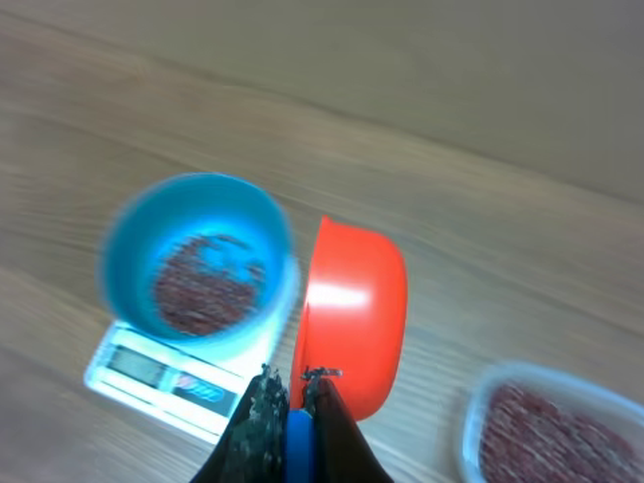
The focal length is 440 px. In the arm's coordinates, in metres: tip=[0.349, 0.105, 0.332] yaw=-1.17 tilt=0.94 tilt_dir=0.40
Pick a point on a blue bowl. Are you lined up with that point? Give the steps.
Blue bowl: pixel (203, 203)
Going straight down, the gripper lands at: (305, 461)
Error right in the picture ≈ -0.105 m
Error up in the picture ≈ 0.234 m
Picture right, in the arm's axes = (cos(yaw), sin(yaw)) = (cos(-1.17), sin(-1.17)) = (0.390, -0.921)
Picture up, in the arm's axes = (-sin(yaw), cos(yaw)) = (0.921, 0.390)
Move = error right × picture right + error up × picture up = -0.105 × (0.390, -0.921) + 0.234 × (0.921, 0.390) = (0.175, 0.188) m
New position = tip + move = (0.349, 0.105) + (0.175, 0.188) = (0.524, 0.293) m
Length of the move = √(0.175² + 0.188²) = 0.257 m
Lined up (within 0.02 m)? 0.257 ≥ 0.02, so no
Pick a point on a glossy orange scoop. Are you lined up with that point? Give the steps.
Glossy orange scoop: pixel (354, 309)
Going straight down, the gripper lands at: (305, 461)
Error right in the picture ≈ 0.014 m
Error up in the picture ≈ 0.026 m
Picture right, in the arm's axes = (cos(yaw), sin(yaw)) = (cos(-1.17), sin(-1.17)) = (0.390, -0.921)
Picture up, in the arm's axes = (-sin(yaw), cos(yaw)) = (0.921, 0.390)
Move = error right × picture right + error up × picture up = 0.014 × (0.390, -0.921) + 0.026 × (0.921, 0.390) = (0.029, -0.003) m
New position = tip + move = (0.349, 0.105) + (0.029, -0.003) = (0.378, 0.102) m
Length of the move = √(0.029² + (-0.003)²) = 0.029 m
Lined up (within 0.02 m)? 0.029 ≥ 0.02, so no
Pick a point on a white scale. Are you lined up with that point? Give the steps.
White scale: pixel (181, 381)
Going straight down, the gripper lands at: (305, 461)
Error right in the picture ≈ -0.117 m
Error up in the picture ≈ 0.067 m
Picture right, in the arm's axes = (cos(yaw), sin(yaw)) = (cos(-1.17), sin(-1.17)) = (0.390, -0.921)
Picture up, in the arm's axes = (-sin(yaw), cos(yaw)) = (0.921, 0.390)
Move = error right × picture right + error up × picture up = -0.117 × (0.390, -0.921) + 0.067 × (0.921, 0.390) = (0.016, 0.134) m
New position = tip + move = (0.349, 0.105) + (0.016, 0.134) = (0.365, 0.239) m
Length of the move = √(0.016² + 0.134²) = 0.135 m
Lined up (within 0.02 m)? 0.135 ≥ 0.02, so no
